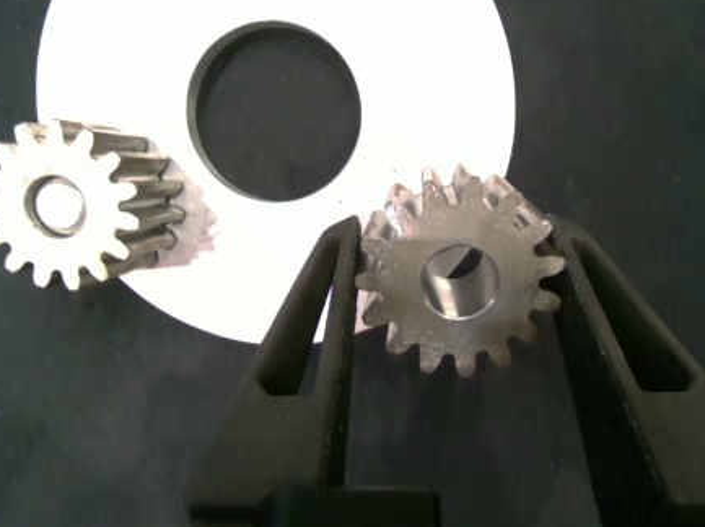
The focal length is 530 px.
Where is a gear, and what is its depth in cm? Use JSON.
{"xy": [468, 304], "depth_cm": 11.2}
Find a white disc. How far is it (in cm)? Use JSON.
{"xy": [139, 15], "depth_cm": 14.7}
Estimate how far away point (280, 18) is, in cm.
14.6
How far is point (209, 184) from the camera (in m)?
0.15
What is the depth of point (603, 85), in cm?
15.3
